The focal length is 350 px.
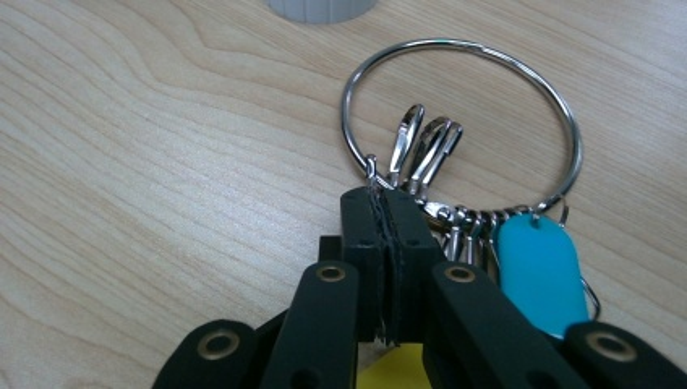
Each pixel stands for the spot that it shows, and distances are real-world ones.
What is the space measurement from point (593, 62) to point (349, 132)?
112 millimetres

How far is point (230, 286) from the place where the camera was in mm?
106

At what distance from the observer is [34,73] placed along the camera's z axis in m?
0.138

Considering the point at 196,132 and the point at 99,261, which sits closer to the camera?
the point at 99,261

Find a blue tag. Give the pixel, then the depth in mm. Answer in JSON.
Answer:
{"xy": [538, 271], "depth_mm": 91}

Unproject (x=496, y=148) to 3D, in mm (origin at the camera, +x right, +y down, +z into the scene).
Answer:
(56, -17, 129)

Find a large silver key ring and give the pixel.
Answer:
(462, 114)

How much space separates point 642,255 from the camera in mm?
113

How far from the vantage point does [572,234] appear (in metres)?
0.116

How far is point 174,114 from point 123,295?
0.066 metres

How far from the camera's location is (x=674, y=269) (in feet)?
0.365

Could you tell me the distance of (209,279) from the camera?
0.106m

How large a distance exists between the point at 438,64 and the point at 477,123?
32mm

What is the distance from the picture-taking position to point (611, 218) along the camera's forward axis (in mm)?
118

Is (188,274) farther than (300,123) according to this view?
No

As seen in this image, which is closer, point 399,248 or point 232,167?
point 399,248

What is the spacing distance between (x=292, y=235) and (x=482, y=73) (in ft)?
0.333

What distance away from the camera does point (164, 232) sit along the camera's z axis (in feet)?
0.368

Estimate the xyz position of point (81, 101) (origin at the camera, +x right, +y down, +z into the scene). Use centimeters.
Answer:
(-9.9, -3.5, 13.3)
